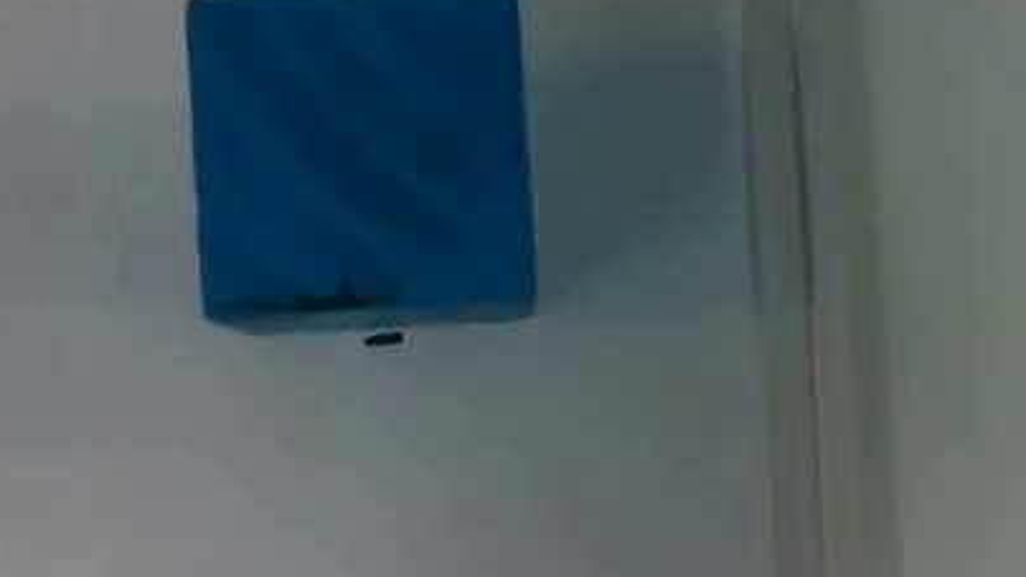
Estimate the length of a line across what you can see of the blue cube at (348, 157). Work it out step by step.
True size ≈ 4.9 cm
Opposite edges: (195, 166), (529, 148)
Size in pixels = √((529 - 195)² + (166 - 148)²) = 334 px
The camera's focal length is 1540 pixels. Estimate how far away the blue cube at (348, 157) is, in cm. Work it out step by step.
Distance from the camera = focal length × true size / size in pixels = 1540 × 4.9 / 334 = 22.6 cm
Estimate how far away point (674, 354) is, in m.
0.28
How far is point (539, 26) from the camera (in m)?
0.29
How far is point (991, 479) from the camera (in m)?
0.29
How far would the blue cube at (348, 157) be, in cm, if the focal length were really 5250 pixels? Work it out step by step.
Distance from the camera = focal length × true size / size in pixels = 5250 × 4.9 / 334 = 77.0 cm
